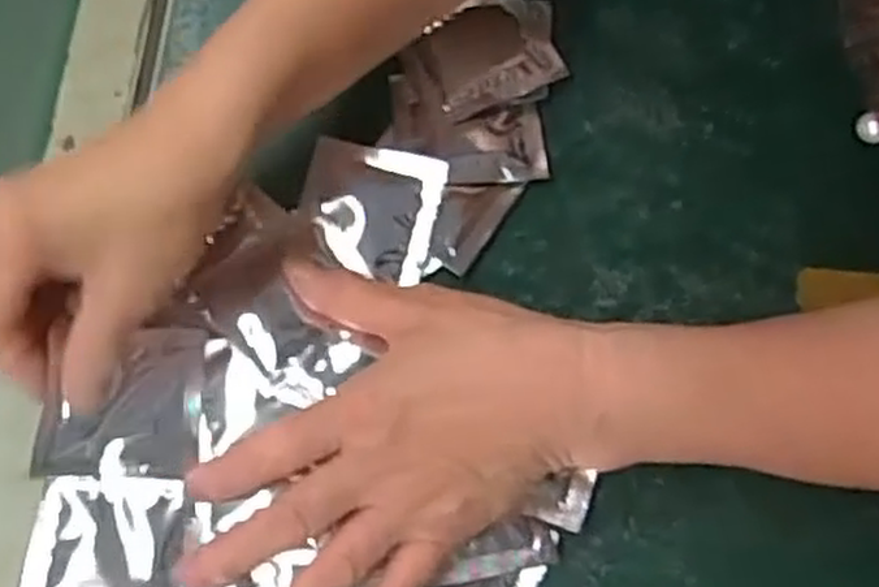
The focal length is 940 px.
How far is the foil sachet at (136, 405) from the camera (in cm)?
40.0
